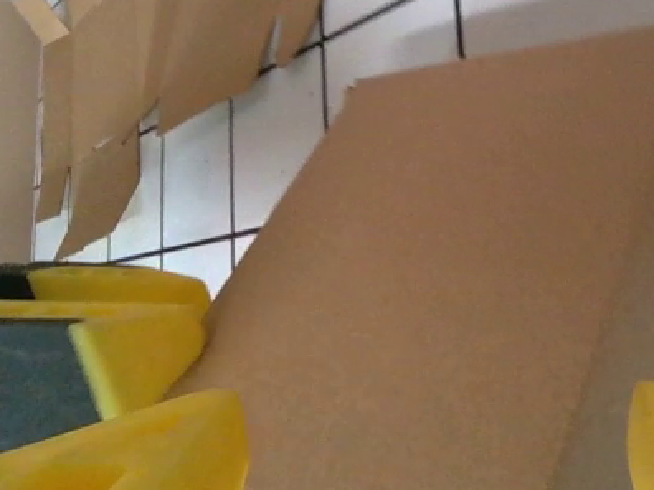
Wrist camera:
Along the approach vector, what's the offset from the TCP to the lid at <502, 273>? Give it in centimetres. 7.0 cm ahead.
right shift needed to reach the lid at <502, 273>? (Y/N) Y
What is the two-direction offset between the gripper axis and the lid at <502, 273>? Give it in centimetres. It's 1.9 cm to the right and 2.3 cm down in the gripper's frame.
